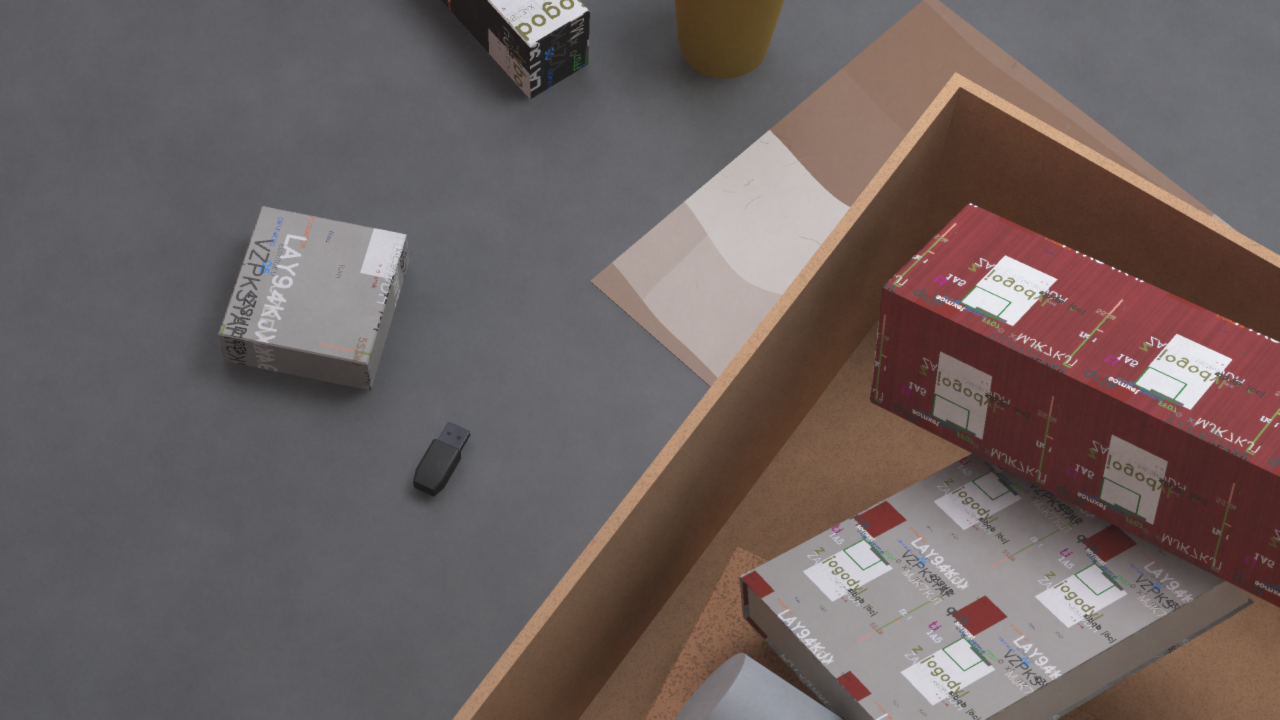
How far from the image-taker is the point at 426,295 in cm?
117.9

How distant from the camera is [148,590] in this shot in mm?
1097

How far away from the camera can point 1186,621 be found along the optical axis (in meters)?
0.961

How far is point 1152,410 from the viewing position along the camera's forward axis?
0.931 m

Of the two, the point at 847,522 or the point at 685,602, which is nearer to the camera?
the point at 847,522

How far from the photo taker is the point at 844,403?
3.787 ft

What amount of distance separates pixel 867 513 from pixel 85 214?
0.445 m

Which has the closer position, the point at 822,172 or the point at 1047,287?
the point at 1047,287

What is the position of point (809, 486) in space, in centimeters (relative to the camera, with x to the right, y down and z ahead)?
(8.1, 6.1, 113.2)

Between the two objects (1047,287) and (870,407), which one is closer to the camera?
(1047,287)

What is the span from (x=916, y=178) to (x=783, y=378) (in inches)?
4.35

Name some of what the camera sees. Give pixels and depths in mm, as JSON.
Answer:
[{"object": "box", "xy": [314, 298], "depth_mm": 1144}]

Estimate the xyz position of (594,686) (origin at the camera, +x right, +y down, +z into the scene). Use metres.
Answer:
(-0.020, 0.147, 1.062)

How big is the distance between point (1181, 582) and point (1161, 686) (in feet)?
0.479

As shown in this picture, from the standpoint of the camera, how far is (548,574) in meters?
1.109

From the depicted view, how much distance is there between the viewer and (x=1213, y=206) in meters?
1.222

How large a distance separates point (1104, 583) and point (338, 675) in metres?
0.352

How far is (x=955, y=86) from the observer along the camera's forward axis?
1.043 m
